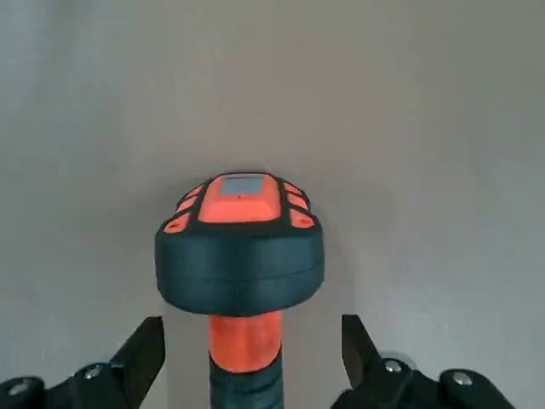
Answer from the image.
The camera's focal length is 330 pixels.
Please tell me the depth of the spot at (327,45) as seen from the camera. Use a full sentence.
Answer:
The photo places the spot at (327,45) at a depth of 209 mm.
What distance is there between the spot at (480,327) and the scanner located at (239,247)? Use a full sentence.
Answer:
Measured point to point, the spot at (480,327) and the scanner located at (239,247) are 171 mm apart.
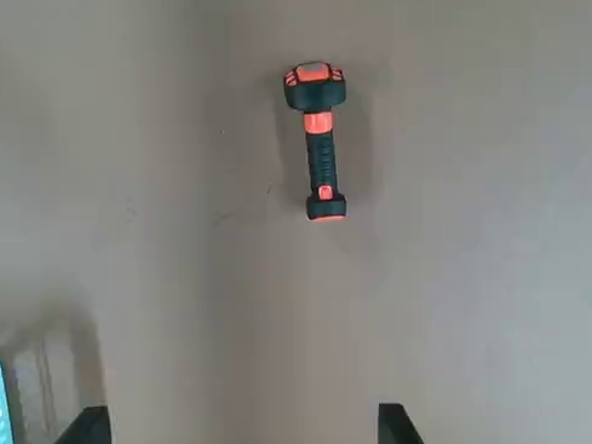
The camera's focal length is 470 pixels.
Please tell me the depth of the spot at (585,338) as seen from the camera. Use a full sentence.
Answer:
The photo places the spot at (585,338) at a depth of 635 mm.
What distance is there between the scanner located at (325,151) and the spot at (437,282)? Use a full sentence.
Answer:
Measured point to point, the scanner located at (325,151) and the spot at (437,282) are 239 mm apart.
